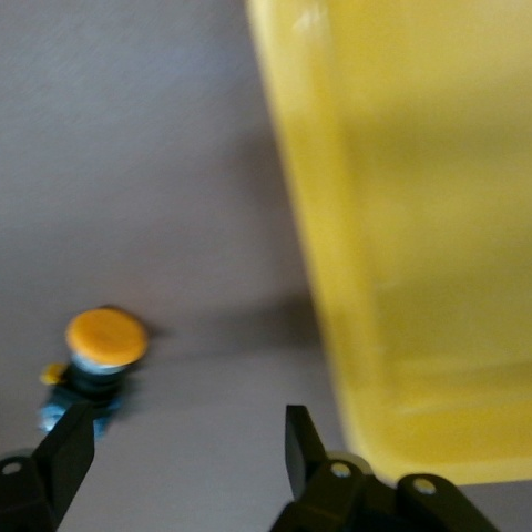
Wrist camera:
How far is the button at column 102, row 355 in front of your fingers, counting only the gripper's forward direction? 6.1 cm
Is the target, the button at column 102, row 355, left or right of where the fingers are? left
